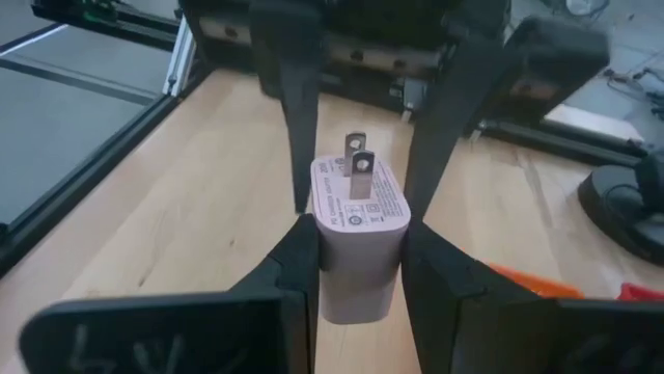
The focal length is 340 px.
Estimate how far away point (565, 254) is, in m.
0.369
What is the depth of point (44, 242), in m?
0.271
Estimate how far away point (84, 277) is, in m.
0.255
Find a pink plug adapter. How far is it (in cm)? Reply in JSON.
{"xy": [358, 234], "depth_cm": 9.0}
